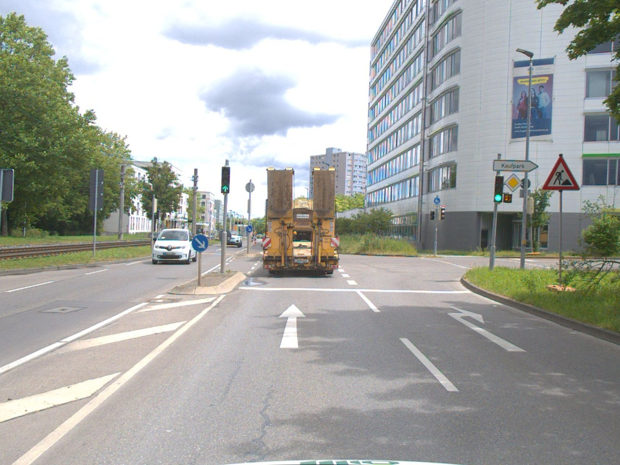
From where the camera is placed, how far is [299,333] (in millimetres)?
9329

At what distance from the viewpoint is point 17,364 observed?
7.13 meters

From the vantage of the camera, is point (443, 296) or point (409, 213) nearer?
point (443, 296)

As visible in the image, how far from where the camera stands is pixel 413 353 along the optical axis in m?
8.03

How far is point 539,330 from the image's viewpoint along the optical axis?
10.1 meters

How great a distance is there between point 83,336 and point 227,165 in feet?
38.2

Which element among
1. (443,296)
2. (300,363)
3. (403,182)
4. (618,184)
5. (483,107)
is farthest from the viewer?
(403,182)

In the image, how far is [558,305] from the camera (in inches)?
464

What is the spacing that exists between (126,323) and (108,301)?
3512mm

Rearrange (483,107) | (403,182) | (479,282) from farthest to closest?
(403,182)
(483,107)
(479,282)

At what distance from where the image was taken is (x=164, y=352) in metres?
7.85

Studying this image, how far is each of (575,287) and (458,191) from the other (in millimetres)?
43280

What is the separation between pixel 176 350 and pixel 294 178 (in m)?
12.8

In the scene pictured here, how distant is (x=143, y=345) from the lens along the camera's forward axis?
8327 millimetres

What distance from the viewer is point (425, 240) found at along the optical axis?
64.1 m

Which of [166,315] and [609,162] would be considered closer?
[166,315]

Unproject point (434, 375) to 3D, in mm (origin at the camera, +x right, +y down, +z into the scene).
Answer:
(1337, 1470, 6736)

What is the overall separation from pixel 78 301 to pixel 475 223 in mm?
44814

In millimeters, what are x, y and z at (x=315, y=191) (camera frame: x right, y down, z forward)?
(185, -1277, 20309)

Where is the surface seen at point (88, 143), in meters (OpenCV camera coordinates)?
(-18.56, -7.09, 52.53)

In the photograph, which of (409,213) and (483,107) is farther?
(409,213)

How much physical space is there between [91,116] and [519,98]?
3614cm

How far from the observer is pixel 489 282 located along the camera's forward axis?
1671cm
